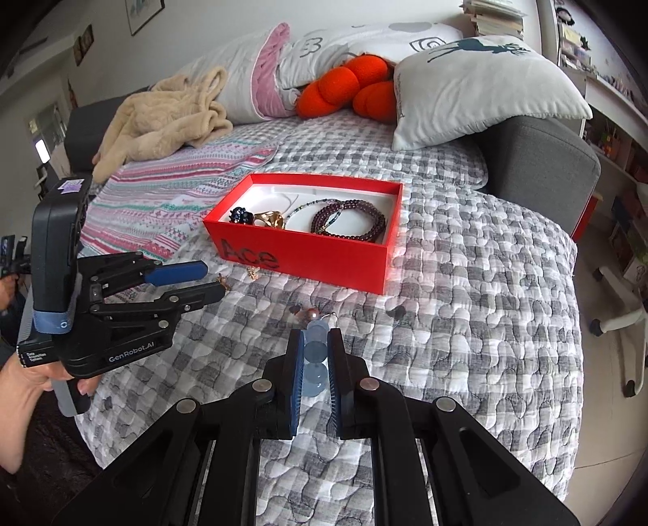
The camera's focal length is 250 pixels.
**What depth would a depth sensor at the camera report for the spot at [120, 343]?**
I'd estimate 11.3 centimeters.

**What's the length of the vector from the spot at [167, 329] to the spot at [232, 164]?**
Somewhere around 55.8 centimeters.

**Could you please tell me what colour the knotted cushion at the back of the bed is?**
Orange

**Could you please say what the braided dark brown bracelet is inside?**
The open red box

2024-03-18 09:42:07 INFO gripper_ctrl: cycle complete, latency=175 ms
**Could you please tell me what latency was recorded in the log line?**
175 ms

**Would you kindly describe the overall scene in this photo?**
A black gripper points towards a bed or sofa covered with a quilted grey and white throw, where an open box of jewellery sits. Pillows, a fluffy blanket and a knotted cushion are piled at the back. A person's hand holds another black gripper device on the left.

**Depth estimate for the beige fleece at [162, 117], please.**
I'd say 76.9 centimeters.

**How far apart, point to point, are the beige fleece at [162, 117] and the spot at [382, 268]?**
Best guess: 114.8 centimeters.

